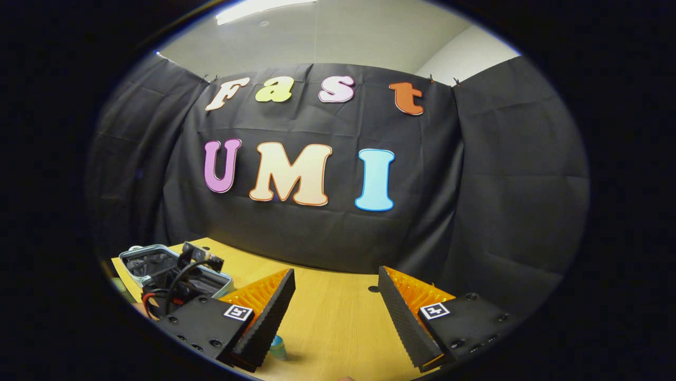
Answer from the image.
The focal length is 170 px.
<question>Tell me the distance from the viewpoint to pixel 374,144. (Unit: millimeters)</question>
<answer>It's 771 mm away.</answer>
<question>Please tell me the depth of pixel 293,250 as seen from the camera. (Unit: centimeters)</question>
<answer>Looks like 75.9 cm.</answer>
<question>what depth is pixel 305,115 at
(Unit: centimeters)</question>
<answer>I'd estimate 78.7 cm.</answer>
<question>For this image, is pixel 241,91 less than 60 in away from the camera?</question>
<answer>yes</answer>
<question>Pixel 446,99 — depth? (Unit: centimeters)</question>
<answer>Around 72.9 cm.</answer>
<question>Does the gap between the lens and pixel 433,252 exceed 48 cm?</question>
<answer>yes</answer>
